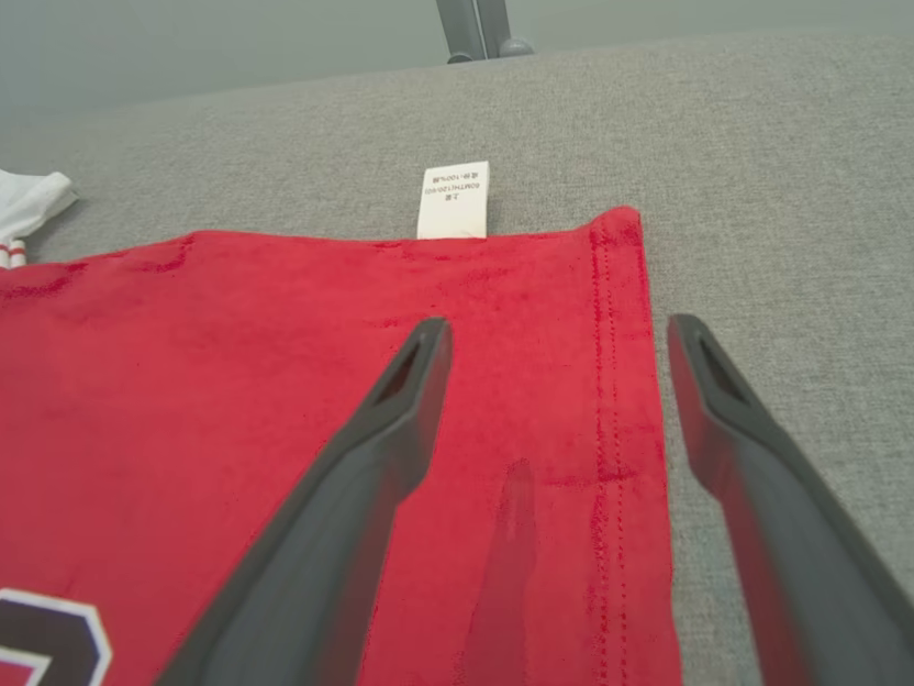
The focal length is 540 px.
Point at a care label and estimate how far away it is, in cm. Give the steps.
Position in the image: (453, 184)
Opposite edges: (421, 200), (486, 200)
Size in pixels = 486 - 421 = 65 px
Physical size ≈ 2.7 cm
Distance = focal length · physical size / size in pixels = 540 · 2.7 / 65 = 22.4 cm
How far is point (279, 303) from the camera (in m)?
0.196
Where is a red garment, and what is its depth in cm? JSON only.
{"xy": [135, 382], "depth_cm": 18.3}
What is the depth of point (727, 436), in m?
0.080
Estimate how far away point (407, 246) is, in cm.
20.7
